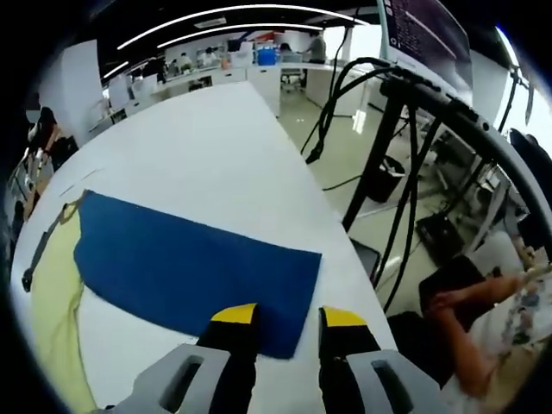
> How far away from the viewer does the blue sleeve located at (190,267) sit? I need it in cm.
About 14.1 centimeters
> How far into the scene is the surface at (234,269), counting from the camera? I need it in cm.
About 14.3 centimeters
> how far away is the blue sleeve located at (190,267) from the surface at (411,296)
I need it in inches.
About 44.0 inches
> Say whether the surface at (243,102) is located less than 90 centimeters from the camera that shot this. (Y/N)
Y
